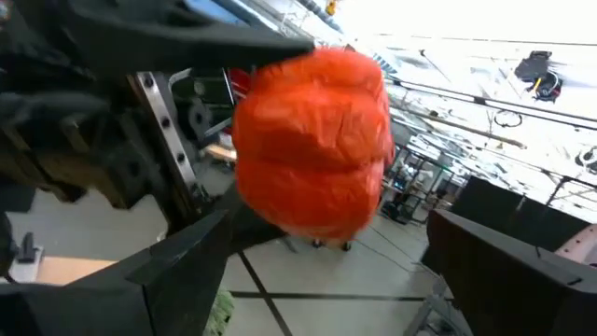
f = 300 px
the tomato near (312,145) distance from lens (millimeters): 104
